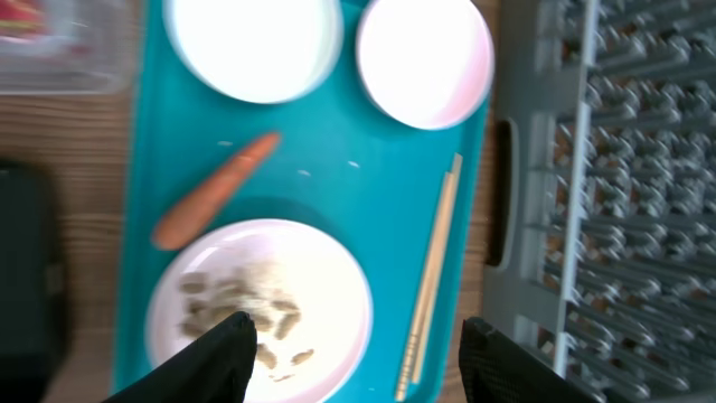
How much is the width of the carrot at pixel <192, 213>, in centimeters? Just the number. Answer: 2.3
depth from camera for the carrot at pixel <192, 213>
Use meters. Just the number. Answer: 0.282
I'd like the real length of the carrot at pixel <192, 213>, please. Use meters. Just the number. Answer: 0.127
